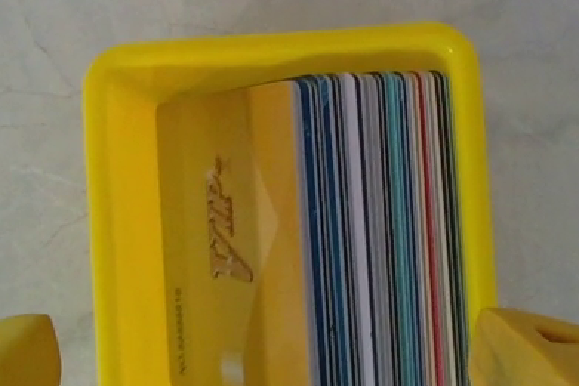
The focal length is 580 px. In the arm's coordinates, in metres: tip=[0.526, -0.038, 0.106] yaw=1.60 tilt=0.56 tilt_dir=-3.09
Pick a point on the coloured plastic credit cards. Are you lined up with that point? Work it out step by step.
Coloured plastic credit cards: at (365, 243)
Spot straight below the gripper: (265, 288)
Gap right in the picture ≈ 0.023 m
Gap up in the picture ≈ 0.011 m
Picture right, in the arm's axes = (cos(yaw), sin(yaw)) = (cos(1.60), sin(1.60)) = (-0.029, 1.000)
Picture up, in the arm's axes = (-sin(yaw), cos(yaw)) = (-1.000, -0.029)
Move = gap right × picture right + gap up × picture up = 0.023 × (-0.029, 1.000) + 0.011 × (-1.000, -0.029) = (-0.012, 0.023) m
Target = tip + move = (0.526, -0.038) + (-0.012, 0.023) = (0.514, -0.015) m
Distance to move = √((-0.012)² + 0.023²) = 0.026 m
Lined up (within 0.02 m)? 0.026 ≥ 0.02, so no
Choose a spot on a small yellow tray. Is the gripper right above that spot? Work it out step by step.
Small yellow tray: at (120, 258)
Spot straight below the gripper: (265, 288)
Gap right in the picture ≈ -0.036 m
Gap up in the picture ≈ 0.008 m
Picture right, in the arm's axes = (cos(yaw), sin(yaw)) = (cos(1.60), sin(1.60)) = (-0.029, 1.000)
Picture up, in the arm's axes = (-sin(yaw), cos(yaw)) = (-1.000, -0.029)
Move = gap right × picture right + gap up × picture up = -0.036 × (-0.029, 1.000) + 0.008 × (-1.000, -0.029) = (-0.007, -0.036) m
Target = tip + move = (0.526, -0.038) + (-0.007, -0.036) = (0.519, -0.074) m
Distance to move = √((-0.007)² + (-0.036)²) = 0.037 m
Lined up (within 0.02 m)? 0.037 ≥ 0.02, so no
